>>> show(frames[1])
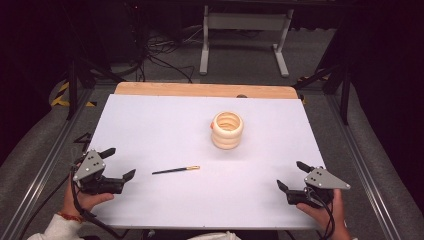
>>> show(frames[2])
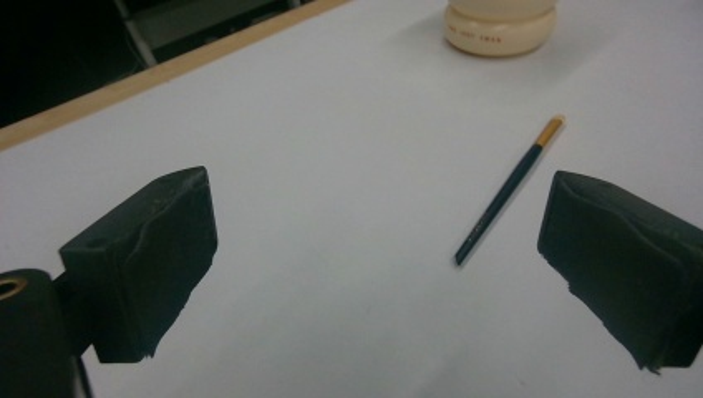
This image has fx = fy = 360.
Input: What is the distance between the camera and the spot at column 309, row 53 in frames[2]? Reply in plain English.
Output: Estimated at 0.345 metres.
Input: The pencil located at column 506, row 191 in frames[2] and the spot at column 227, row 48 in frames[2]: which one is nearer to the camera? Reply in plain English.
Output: The pencil located at column 506, row 191 in frames[2], by the look of it.
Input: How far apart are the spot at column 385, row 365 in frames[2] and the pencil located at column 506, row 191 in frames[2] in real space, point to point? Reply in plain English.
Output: It comes to 0.120 metres.
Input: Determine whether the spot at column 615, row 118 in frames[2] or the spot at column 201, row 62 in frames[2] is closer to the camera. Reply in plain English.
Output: The closer one is the spot at column 615, row 118 in frames[2].
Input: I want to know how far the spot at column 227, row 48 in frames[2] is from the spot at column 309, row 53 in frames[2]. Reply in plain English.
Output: approx 0.095 metres
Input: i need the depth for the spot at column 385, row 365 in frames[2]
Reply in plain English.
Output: Depth: 0.155 metres.
